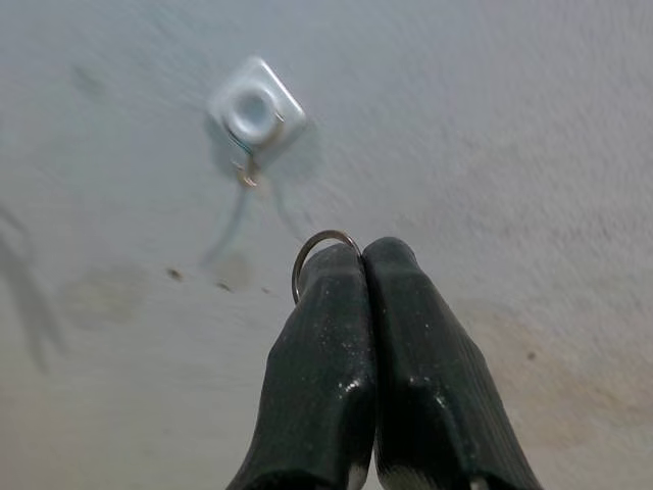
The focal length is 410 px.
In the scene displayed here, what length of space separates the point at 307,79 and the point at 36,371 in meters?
0.320

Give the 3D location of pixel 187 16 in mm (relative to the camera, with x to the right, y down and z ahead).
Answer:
(-75, -124, 226)

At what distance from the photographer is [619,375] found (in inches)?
8.36

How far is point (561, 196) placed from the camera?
0.649ft

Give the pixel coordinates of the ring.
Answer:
(307, 249)

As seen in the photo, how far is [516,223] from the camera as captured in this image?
20.7 centimetres

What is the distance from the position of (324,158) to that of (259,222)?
55 mm

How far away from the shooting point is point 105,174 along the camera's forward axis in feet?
0.876

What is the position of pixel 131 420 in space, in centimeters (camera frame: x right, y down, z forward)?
(-15.0, 13.9, 32.2)

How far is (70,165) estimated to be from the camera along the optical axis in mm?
273

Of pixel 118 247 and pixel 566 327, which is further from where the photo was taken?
pixel 118 247

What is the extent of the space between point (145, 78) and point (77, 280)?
6.12 inches

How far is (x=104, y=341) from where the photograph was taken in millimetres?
308

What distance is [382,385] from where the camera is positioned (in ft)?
0.206

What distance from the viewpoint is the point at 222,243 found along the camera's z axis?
25.7cm

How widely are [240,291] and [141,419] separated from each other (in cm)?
14.8

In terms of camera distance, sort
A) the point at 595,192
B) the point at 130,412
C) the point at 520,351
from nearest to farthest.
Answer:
the point at 595,192, the point at 520,351, the point at 130,412

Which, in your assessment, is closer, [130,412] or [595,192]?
[595,192]
